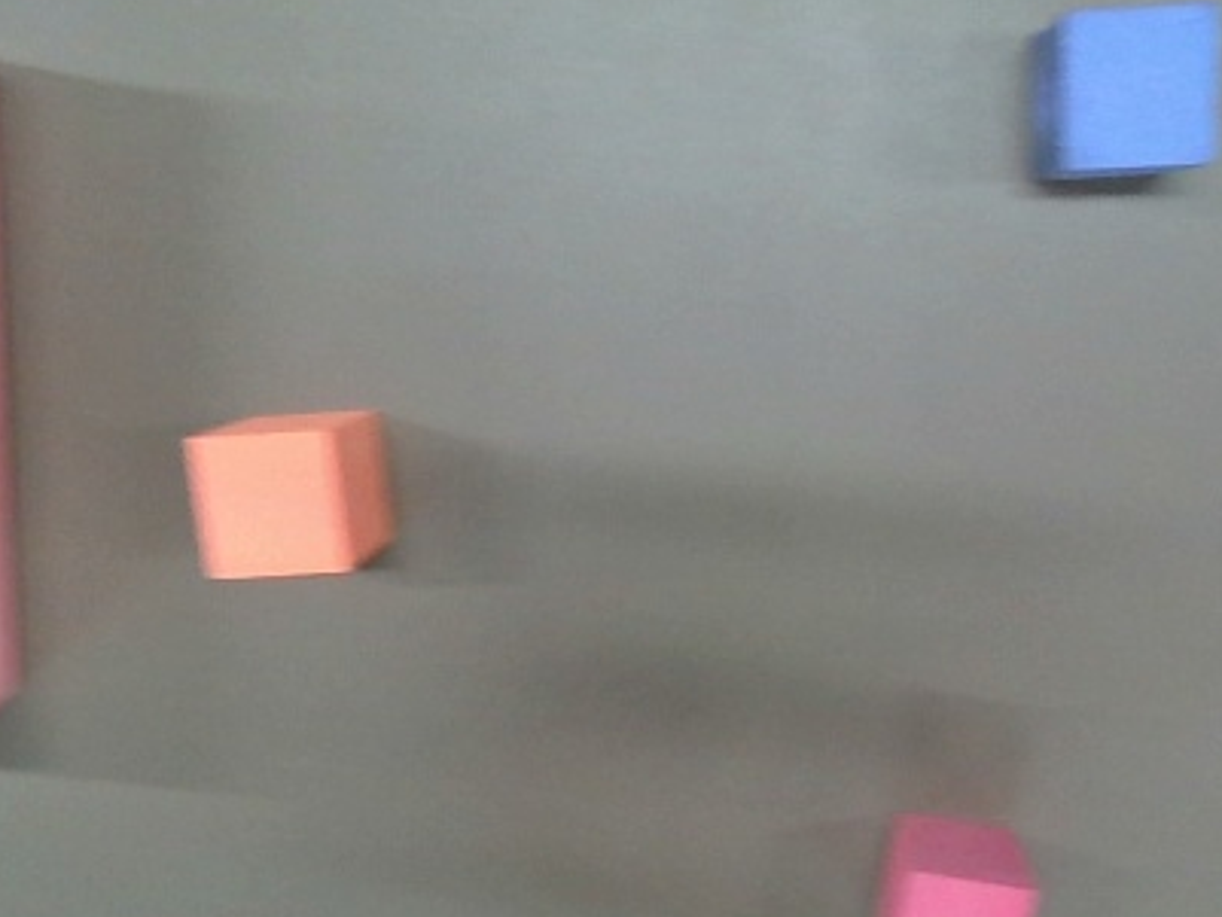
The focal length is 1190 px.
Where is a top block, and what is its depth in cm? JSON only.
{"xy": [1129, 77], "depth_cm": 45.0}
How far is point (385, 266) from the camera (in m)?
0.535
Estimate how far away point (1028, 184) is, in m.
0.518
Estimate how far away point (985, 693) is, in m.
0.581
